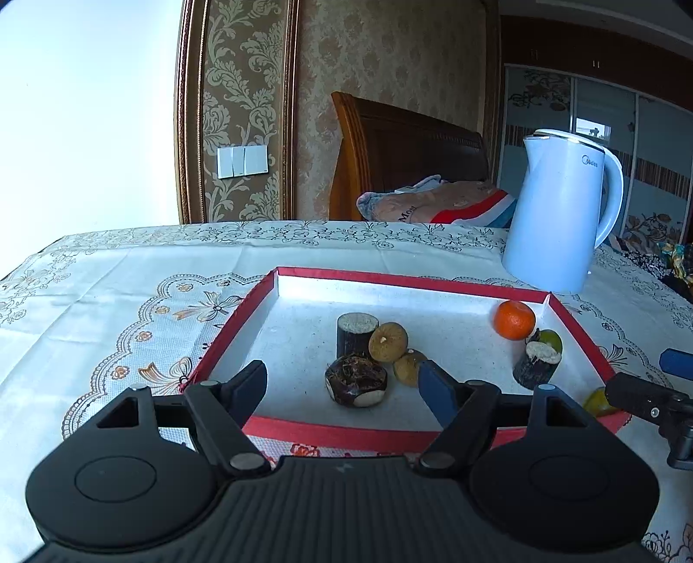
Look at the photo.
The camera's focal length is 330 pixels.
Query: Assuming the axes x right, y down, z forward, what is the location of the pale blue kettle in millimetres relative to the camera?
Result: (304, -83, 383)
